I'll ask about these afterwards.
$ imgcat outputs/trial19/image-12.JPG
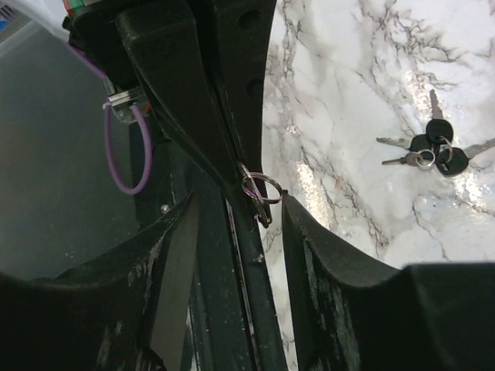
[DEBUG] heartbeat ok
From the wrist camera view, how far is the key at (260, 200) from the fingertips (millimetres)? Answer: 23 mm
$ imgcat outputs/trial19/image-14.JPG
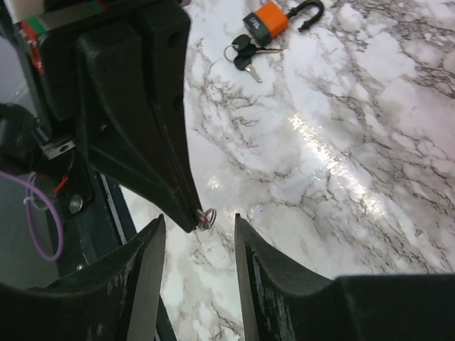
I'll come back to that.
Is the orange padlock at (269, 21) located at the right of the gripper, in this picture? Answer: yes
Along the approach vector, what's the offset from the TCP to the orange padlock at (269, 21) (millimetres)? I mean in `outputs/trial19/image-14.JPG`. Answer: 303 mm
